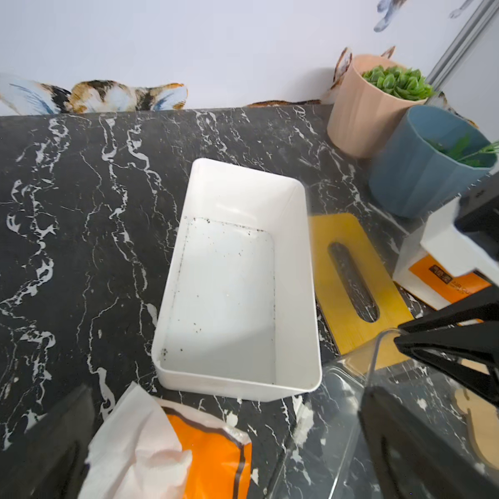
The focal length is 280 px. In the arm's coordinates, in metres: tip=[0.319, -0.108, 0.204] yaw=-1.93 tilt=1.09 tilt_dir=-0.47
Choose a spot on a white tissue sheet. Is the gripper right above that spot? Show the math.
White tissue sheet: at (138, 461)
Where the gripper would land: (190, 429)
Gap right in the image ≈ -0.033 m
Gap up in the image ≈ -0.018 m
Image right, in the arm's axes = (cos(yaw), sin(yaw)) = (cos(-1.93), sin(-1.93)) = (-0.352, -0.936)
Image up, in the arm's axes = (-sin(yaw), cos(yaw)) = (0.936, -0.352)
Move = gap right * image right + gap up * image up = -0.033 * (-0.352, -0.936) + (-0.018) * (0.936, -0.352) = (-0.005, 0.037) m
Target = tip + move = (0.319, -0.108) + (-0.005, 0.037) = (0.314, -0.071) m
Length of the move = sqrt((-0.005)^2 + 0.037^2) = 0.037 m
Lined up (within 0.02 m)? 0.037 >= 0.02, so no
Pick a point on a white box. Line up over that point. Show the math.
White box: at (235, 335)
Where the gripper would land: (190, 429)
Gap right in the image ≈ 0.048 m
Gap up in the image ≈ 0.085 m
Image right, in the arm's axes = (cos(yaw), sin(yaw)) = (cos(-1.93), sin(-1.93)) = (-0.352, -0.936)
Image up, in the arm's axes = (-sin(yaw), cos(yaw)) = (0.936, -0.352)
Move = gap right * image right + gap up * image up = 0.048 * (-0.352, -0.936) + 0.085 * (0.936, -0.352) = (0.063, -0.075) m
Target = tip + move = (0.319, -0.108) + (0.063, -0.075) = (0.382, -0.183) m
Length of the move = sqrt(0.063^2 + (-0.075)^2) = 0.098 m
Already lined up (within 0.02 m)? 0.098 >= 0.02, so no
